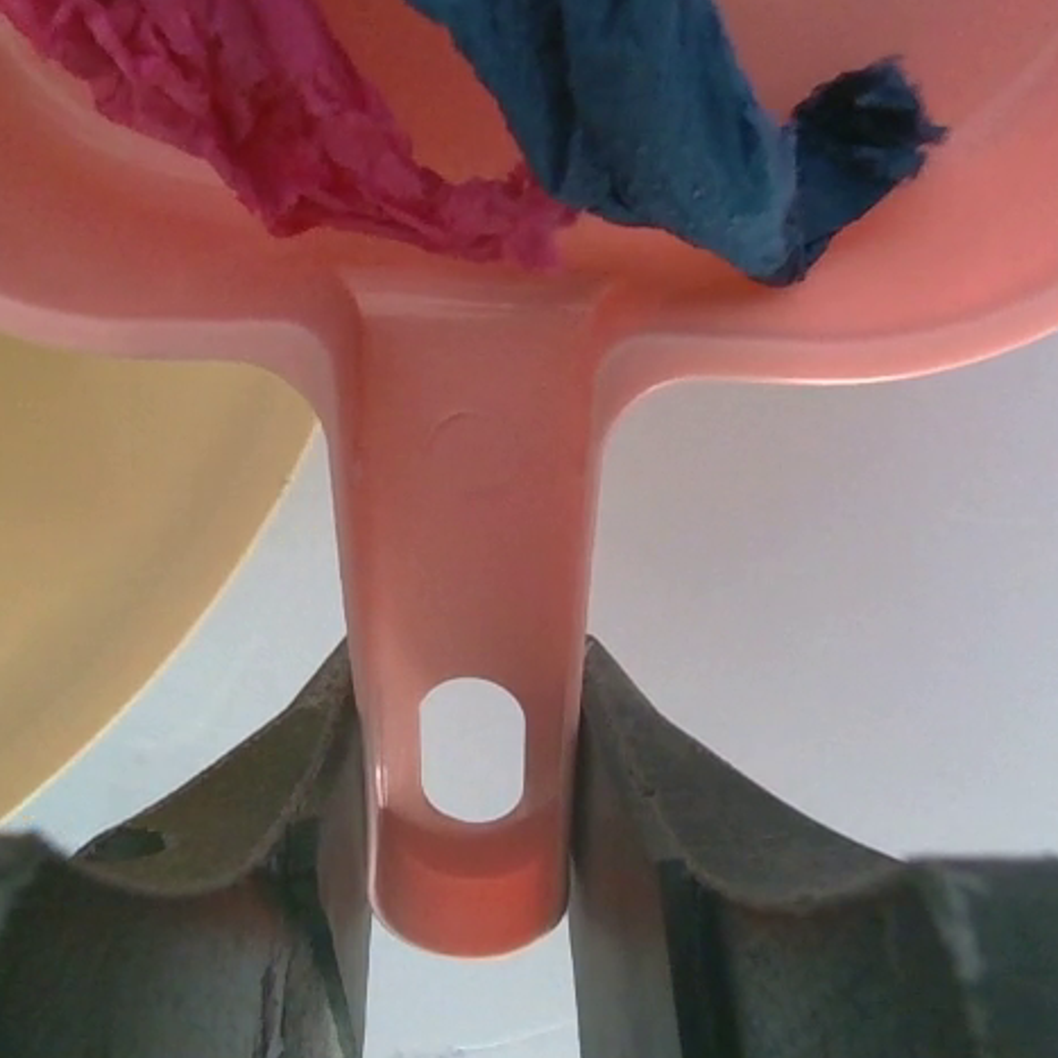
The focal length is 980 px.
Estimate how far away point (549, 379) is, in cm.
9.3
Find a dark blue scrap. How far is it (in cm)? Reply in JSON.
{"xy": [658, 150], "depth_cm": 8.4}
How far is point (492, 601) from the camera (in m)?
0.103
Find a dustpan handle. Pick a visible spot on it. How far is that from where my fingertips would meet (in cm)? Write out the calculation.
Where the fingertips would meet: at (473, 637), depth ~ 14.9 cm
Dustpan handle: at (465, 388), depth ~ 9.4 cm
Ahead = object depth - fingertip depth = 9.4 - 14.9 = -5.5 cm
Right of the fingertips ~ 0.0 cm
Down from the fingertips ~ -3.0 cm
Total distance = sqrt(ahead**2 + right**2 + down**2) = sqrt((-5.5)**2 + 0.0**2 + (-3.0)**2) = 6.3 cm
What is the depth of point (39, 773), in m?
0.166
